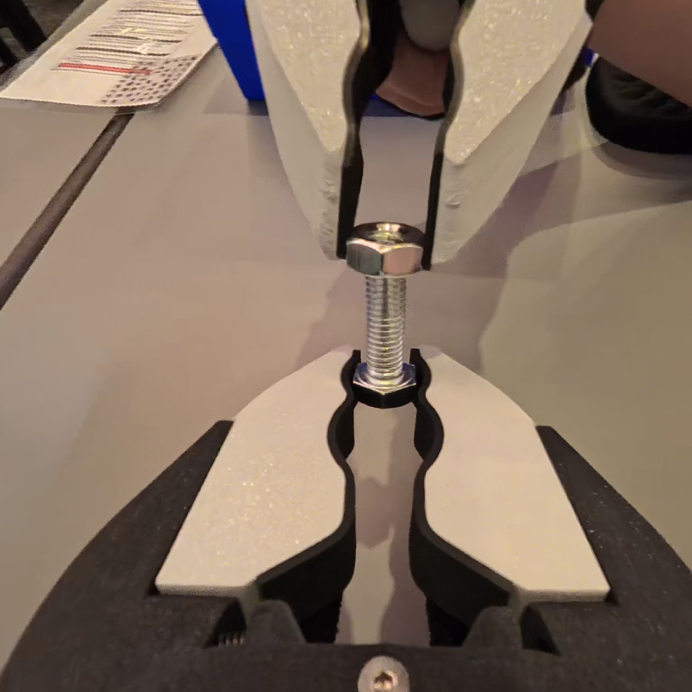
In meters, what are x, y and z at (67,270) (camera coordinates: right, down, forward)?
(-0.191, -0.049, 0.332)

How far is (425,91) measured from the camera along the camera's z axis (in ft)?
0.518

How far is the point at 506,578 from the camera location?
2.37 inches

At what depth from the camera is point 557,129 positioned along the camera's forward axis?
0.326 metres

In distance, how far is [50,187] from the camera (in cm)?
39.4

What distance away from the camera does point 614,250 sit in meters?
0.256

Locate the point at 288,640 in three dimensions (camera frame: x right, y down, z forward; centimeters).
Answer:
(-0.7, 3.8, 5.5)

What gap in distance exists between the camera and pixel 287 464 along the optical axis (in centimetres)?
8.4

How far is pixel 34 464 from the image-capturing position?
24.8 cm

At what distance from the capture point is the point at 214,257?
0.314 m

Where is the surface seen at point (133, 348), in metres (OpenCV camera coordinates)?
(-0.127, 0.004, 0.281)

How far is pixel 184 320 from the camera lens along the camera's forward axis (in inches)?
11.32
